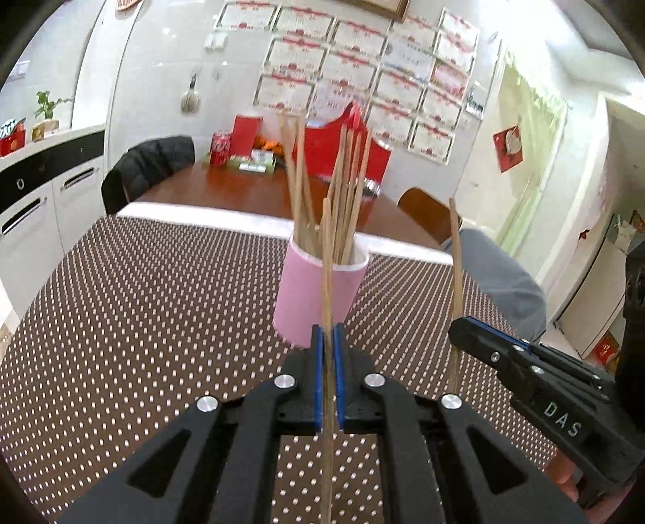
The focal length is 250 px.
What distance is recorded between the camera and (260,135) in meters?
1.023

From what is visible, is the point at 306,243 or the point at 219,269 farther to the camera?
the point at 219,269

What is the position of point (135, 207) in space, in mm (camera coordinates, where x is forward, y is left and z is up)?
(393, 392, 129)

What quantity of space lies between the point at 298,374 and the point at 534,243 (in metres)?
2.467

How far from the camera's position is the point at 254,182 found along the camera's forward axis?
2.305ft

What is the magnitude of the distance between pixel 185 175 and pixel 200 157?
50.1 cm

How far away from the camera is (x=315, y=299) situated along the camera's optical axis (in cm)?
22.5

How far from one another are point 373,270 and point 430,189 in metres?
1.129

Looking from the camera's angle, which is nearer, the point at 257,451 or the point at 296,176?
the point at 257,451

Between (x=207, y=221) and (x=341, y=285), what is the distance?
328 millimetres

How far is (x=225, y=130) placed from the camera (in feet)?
3.207

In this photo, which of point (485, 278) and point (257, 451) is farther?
point (485, 278)

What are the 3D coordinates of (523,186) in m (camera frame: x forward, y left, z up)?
(1.506, -1.682, 0.703)

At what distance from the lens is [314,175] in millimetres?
1004

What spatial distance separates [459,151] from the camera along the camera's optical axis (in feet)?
3.918

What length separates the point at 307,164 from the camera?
3.215 ft

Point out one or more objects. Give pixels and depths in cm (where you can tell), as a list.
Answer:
- soda can [219, 149]: 74.9 cm
- pink cup [319, 298]
- table [141, 323]: 21.1 cm
- single chopstick [327, 262]: 15.7 cm

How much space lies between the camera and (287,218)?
0.533 m
